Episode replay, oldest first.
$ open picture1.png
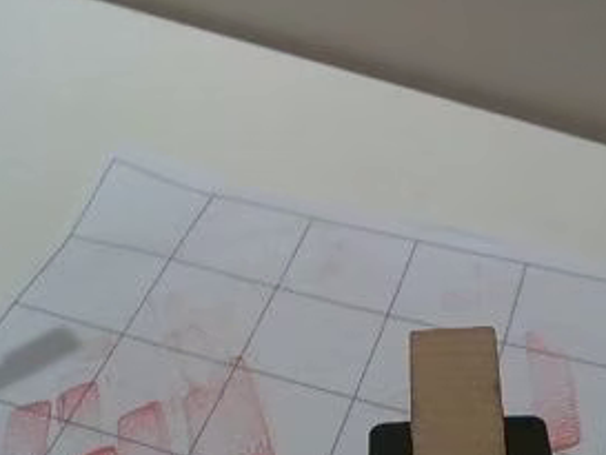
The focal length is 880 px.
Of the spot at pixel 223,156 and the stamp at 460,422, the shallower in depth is the stamp at 460,422.
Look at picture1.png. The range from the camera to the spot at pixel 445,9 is 32.1 centimetres.
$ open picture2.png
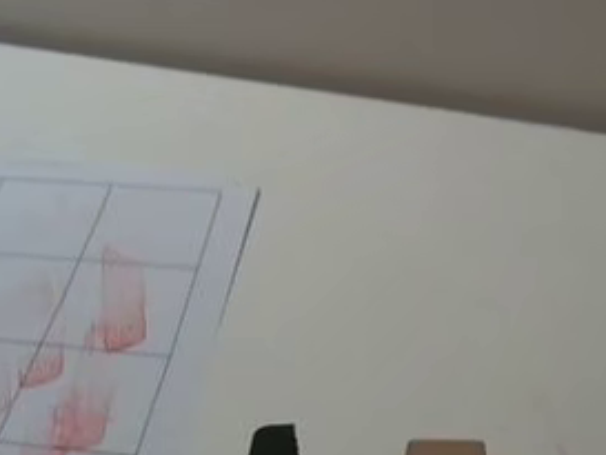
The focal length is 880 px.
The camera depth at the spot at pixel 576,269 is 27.4 centimetres.
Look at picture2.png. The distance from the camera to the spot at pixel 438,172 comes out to 30.5 centimetres.
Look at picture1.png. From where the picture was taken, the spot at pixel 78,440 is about 27.2 centimetres away.
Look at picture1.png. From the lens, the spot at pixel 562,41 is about 30.4 centimetres away.
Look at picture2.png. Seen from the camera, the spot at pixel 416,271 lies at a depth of 28.1 centimetres.
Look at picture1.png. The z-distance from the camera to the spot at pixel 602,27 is 29.2 centimetres.
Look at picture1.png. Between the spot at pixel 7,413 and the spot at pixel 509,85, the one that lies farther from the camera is the spot at pixel 509,85.
